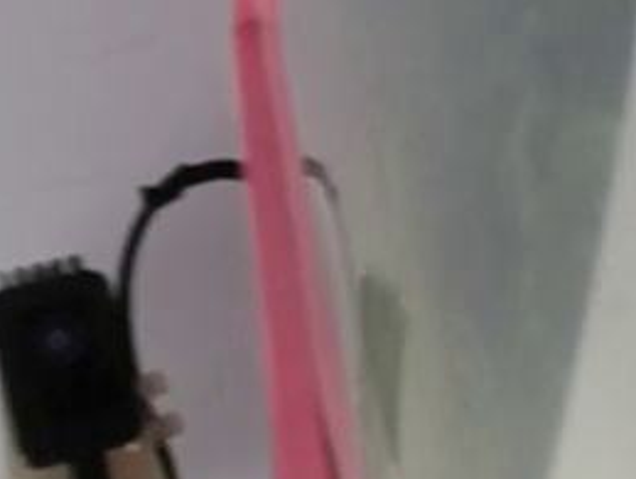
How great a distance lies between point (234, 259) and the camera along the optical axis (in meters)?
0.842

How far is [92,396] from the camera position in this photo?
339 millimetres

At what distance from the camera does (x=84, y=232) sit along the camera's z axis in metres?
0.830

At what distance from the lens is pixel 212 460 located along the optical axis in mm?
866

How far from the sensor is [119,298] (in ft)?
1.133

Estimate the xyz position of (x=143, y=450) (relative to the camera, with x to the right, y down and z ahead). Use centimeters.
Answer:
(-4.8, 5.8, 34.3)

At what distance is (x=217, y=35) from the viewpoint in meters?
0.815

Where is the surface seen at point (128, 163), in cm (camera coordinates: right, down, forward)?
(-12.5, -5.0, 82.4)

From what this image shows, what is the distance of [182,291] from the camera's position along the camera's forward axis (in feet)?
2.769

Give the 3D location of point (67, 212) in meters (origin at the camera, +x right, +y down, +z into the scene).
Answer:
(-0.167, -0.017, 0.827)

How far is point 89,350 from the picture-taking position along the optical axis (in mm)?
340

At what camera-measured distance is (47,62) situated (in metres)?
0.812
